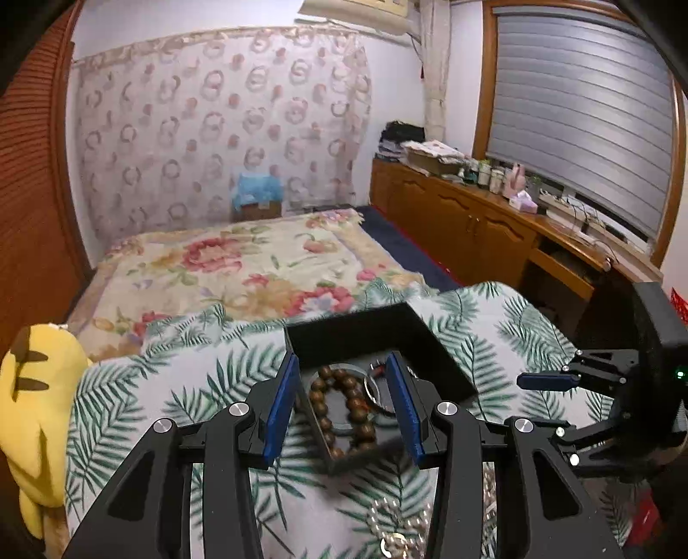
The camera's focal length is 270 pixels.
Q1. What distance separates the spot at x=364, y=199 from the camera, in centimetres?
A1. approx. 226.9 centimetres

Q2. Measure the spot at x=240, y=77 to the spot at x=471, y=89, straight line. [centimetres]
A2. approx. 168.8 centimetres

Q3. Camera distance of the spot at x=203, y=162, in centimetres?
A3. approx. 152.3 centimetres

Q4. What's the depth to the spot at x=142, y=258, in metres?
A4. approx. 0.884 metres

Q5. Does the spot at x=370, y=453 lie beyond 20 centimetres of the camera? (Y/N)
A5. N

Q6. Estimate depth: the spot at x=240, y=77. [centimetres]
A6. approx. 127.5 centimetres

